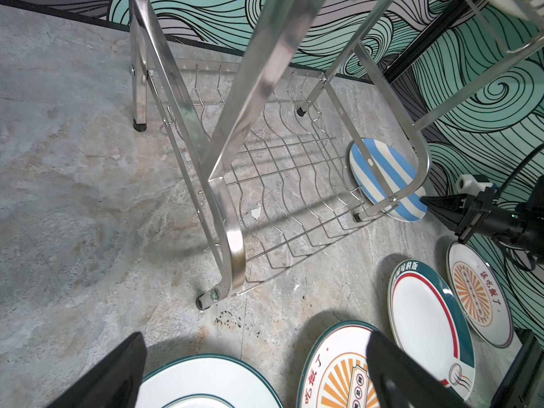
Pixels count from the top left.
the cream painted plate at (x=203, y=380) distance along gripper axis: 3 inches
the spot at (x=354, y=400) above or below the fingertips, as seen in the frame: Below
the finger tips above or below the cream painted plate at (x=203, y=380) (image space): Above
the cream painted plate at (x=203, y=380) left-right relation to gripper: Left
